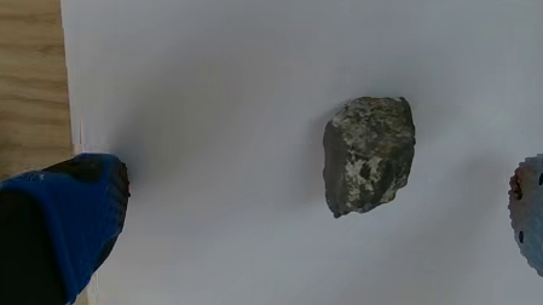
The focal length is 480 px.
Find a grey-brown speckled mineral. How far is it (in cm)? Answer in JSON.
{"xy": [368, 139], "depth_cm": 10.5}
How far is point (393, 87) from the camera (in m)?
0.116
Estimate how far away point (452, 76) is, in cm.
11.6
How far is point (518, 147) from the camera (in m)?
0.126
